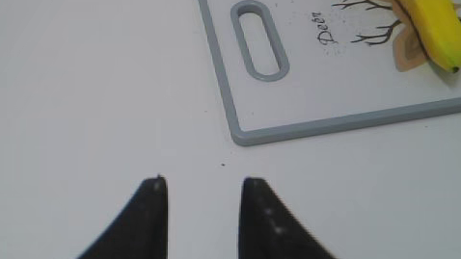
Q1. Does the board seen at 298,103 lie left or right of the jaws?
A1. right

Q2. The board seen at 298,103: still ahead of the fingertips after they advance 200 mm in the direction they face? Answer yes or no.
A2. Yes

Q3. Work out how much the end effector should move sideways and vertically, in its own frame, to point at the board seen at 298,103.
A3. Right by 87 mm, down by 84 mm

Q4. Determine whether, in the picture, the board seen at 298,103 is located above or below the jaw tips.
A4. Above

